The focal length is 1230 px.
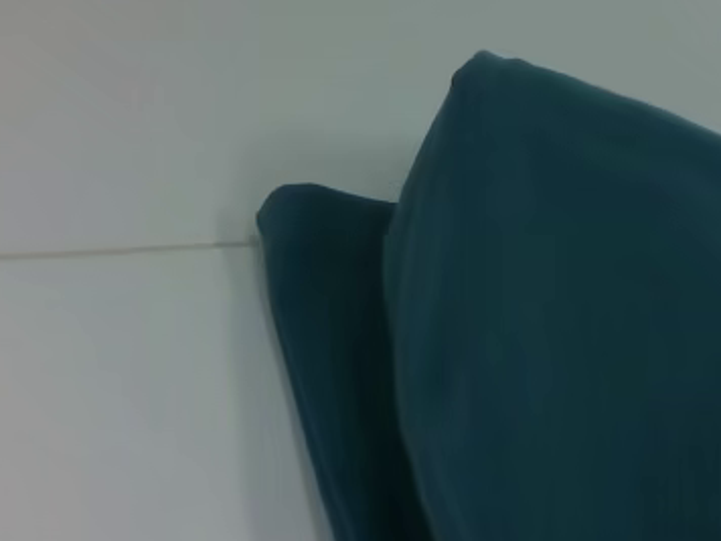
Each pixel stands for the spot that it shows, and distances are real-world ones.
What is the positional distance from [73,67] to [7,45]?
0.076 ft

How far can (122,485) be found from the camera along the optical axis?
0.854 ft

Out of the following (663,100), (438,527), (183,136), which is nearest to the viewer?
(438,527)

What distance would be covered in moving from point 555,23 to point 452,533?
0.821ft

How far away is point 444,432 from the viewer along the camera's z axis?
0.274 meters

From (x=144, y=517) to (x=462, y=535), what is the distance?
0.066 m

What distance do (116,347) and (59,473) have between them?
40 millimetres

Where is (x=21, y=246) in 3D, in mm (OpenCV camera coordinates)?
(-86, -6, 316)

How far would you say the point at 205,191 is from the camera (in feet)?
1.127

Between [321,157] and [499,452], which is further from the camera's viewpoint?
[321,157]

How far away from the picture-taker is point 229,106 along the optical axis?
0.379m

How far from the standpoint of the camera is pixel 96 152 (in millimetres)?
351

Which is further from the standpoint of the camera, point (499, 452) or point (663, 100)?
point (663, 100)

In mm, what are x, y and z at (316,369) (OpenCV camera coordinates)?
(-10, 24, 292)

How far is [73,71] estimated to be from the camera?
38.3 cm

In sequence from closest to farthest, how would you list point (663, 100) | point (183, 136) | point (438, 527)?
point (438, 527), point (183, 136), point (663, 100)

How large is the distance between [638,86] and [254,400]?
207 mm

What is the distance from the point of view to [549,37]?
1.453ft

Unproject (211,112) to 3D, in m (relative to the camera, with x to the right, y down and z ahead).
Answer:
(-0.045, -0.048, 0.375)

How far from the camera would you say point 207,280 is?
1.033 ft

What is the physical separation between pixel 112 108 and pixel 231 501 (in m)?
0.154

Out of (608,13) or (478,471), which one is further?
(608,13)

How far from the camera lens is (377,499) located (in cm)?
26.5
